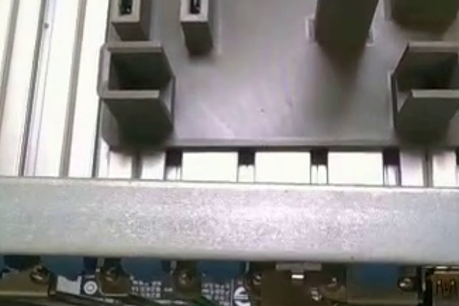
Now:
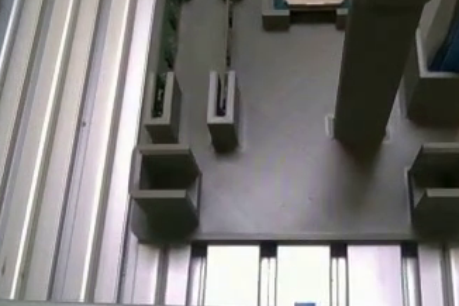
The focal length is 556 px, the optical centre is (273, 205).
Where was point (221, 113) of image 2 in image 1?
[195, 11]
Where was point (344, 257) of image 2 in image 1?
[324, 164]
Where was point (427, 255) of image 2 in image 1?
[409, 163]
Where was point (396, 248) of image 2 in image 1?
[377, 155]
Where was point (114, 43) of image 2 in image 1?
out of view
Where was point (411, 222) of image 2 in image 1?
[394, 127]
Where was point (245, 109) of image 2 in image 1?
[220, 8]
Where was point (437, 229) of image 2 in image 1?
[420, 134]
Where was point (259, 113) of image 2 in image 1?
[235, 13]
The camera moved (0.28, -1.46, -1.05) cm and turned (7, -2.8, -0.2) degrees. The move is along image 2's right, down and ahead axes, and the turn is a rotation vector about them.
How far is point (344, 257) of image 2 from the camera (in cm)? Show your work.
Match in image 1: (324, 164)
Lens distortion: small
With the camera's turn undone = (324, 164) rotated by (-7, 2.8, 0.2) degrees = (352, 232)
Parallax in y = 232 − 257 = -25 px
Pixels from centre = 232 − 205 = 27 px
Depth = (focal length × move down − pixels from centre × move ahead) ÷ parallax = (556 × (-1.46) − 27 × (-1.05)) ÷ (-25) = (-811.76 − (-28.35)) ÷ (-25) = -783.41 ÷ (-25) = 31.3 cm
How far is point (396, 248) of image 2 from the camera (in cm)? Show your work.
Match in image 1: (377, 155)
Lens distortion: small
With the camera's turn undone = (377, 155) rotated by (-7, 2.8, 0.2) degrees = (405, 223)
Parallax in y = 223 − 248 = -25 px
Pixels from centre = 223 − 205 = 18 px
Depth = (focal length × move down − pixels from centre × move ahead) ÷ parallax = (556 × (-1.46) − 18 × (-1.05)) ÷ (-25) = (-811.76 − (-18.9)) ÷ (-25) = -792.86 ÷ (-25) = 31.7 cm
